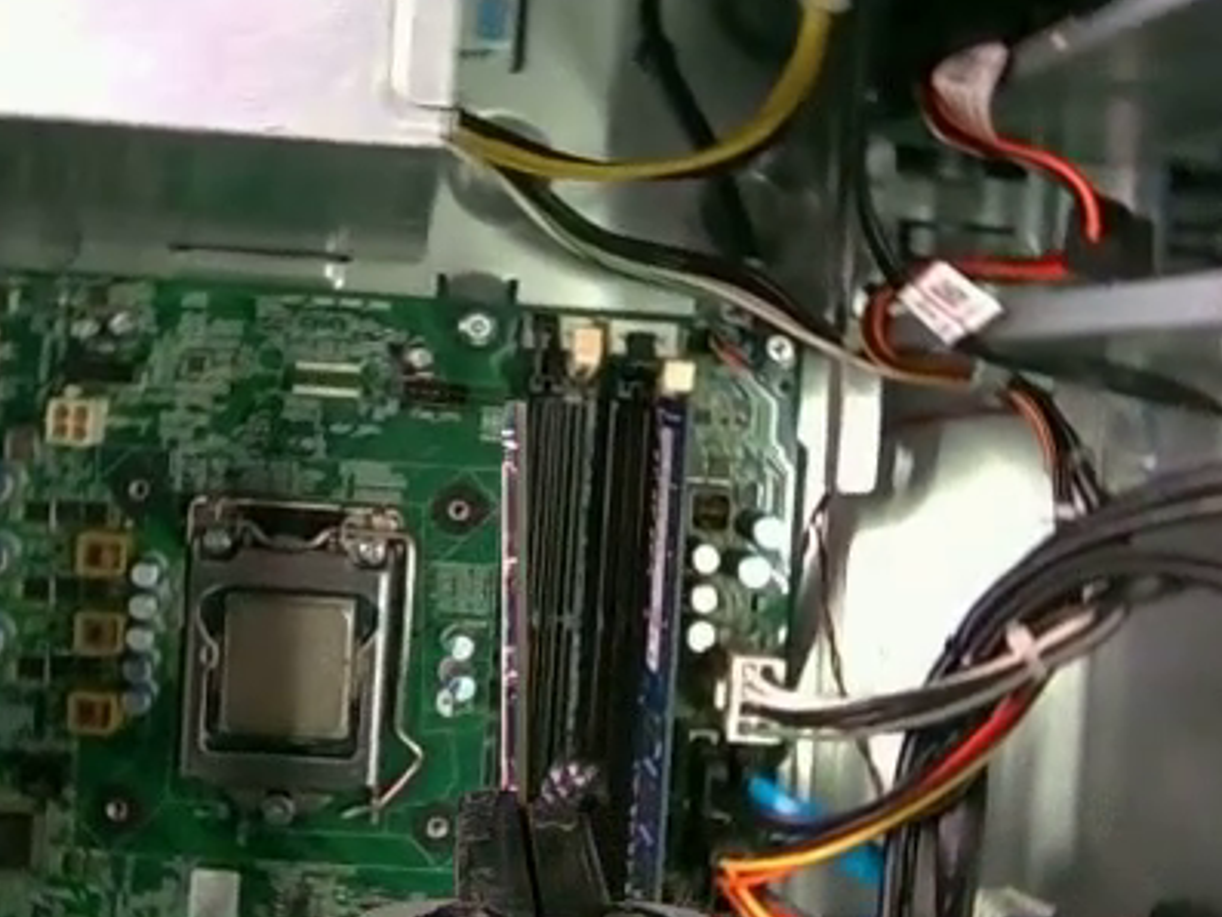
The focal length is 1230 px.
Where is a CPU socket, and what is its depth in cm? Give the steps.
Pixel: (300, 592)
Endpoints: (292, 796), (301, 507)
Size in the image = sqrt((301 - 292)^2 + (796 - 507)^2) = 289 px
True size: about 6.7 cm
Depth = focal length * true size / size in the image = 1230 * 6.7 / 289 = 28.5 cm
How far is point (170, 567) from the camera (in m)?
0.286
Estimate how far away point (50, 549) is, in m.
0.286
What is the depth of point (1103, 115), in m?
0.258
